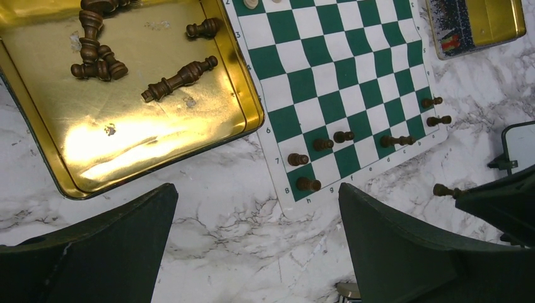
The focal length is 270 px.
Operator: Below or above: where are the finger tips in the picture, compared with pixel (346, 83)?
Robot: Below.
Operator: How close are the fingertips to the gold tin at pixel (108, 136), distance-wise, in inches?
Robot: 6.7 in.
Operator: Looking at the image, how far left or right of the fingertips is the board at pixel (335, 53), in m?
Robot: 0.095 m right.
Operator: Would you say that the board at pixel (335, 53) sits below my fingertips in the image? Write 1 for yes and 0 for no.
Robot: 0.
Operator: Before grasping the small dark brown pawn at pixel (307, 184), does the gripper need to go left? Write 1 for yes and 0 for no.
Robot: 0
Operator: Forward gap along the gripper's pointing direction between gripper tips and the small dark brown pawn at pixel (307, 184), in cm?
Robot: 9.3 cm.
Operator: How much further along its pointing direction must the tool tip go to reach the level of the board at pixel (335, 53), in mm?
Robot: 250 mm.
